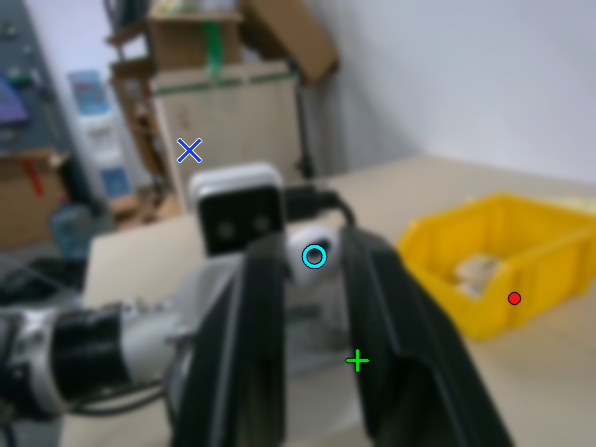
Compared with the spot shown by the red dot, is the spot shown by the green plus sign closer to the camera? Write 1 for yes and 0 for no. 1
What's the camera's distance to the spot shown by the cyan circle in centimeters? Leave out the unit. 9.6
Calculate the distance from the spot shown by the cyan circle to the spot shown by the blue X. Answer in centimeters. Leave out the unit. 107.7
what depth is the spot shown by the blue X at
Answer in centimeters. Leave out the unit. 110.0
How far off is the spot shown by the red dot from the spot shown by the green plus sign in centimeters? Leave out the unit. 30.3
